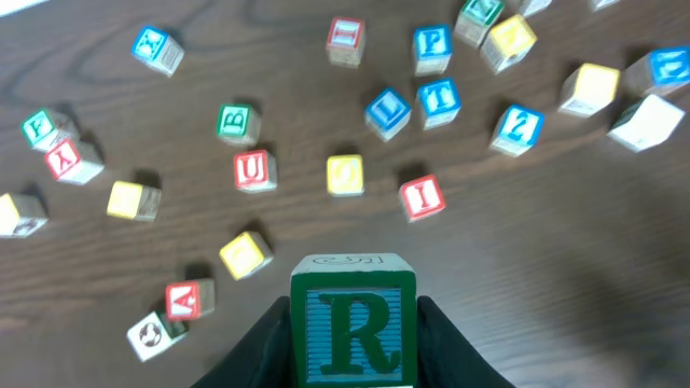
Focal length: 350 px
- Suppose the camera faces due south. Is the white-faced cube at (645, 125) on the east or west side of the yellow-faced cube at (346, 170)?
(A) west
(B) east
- A
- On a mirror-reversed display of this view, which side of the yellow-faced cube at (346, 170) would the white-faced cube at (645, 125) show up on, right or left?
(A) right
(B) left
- B
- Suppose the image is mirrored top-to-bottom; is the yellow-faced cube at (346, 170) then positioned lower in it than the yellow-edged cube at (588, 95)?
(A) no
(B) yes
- A
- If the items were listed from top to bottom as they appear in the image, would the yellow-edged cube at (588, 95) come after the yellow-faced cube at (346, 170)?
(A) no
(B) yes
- A
